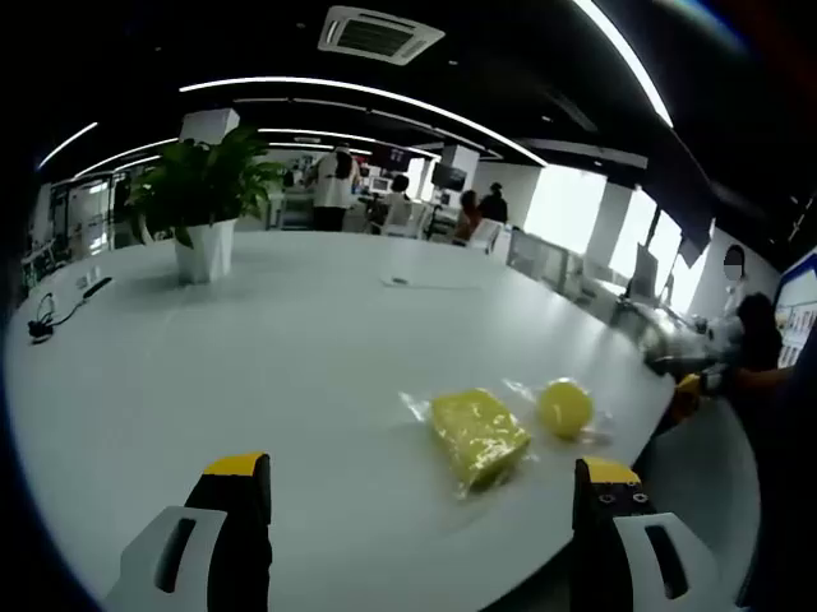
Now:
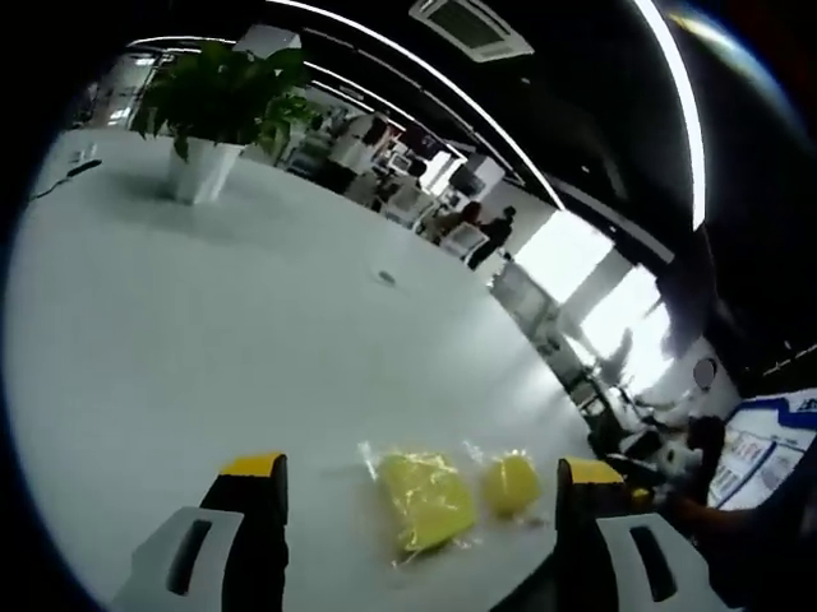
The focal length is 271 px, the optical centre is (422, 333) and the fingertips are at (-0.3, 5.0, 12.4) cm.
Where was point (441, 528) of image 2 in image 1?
[495, 452]
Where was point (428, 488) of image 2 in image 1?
[473, 421]
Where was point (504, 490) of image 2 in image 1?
[559, 421]
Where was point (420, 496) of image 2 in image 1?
[467, 428]
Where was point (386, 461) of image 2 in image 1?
[430, 405]
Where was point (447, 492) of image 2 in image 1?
[494, 420]
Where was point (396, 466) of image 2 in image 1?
[439, 407]
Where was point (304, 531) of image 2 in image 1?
[366, 484]
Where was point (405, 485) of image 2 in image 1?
[450, 421]
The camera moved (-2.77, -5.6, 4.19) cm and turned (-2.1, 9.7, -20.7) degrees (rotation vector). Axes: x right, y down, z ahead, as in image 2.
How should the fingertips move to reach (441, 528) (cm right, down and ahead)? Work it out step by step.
In image 1: (495, 452)
Lens distortion: too large to triangulate
Depth by eye ≈ 17.6 cm
Right of the camera ≈ 1.5 cm
Down from the camera ≈ 15.7 cm
From the fingertips = (right, down, depth) - fingertips = (1.5, 15.7, 17.6) - (-0.3, 5.0, 12.4) = (1.8, 10.7, 5.2) cm
Would the fingertips close on that exact spot? no
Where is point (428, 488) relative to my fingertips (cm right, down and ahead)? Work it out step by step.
In image 1: (473, 421)
Lens distortion: too large to triangulate
Depth by eye ≈ 20.0 cm
Right of the camera ≈ 0.4 cm
Down from the camera ≈ 13.0 cm
From the fingertips = (right, down, depth) - fingertips = (0.4, 13.0, 20.0) - (-0.3, 5.0, 12.4) = (0.7, 8.0, 7.6) cm
Would the fingertips close on that exact spot? no
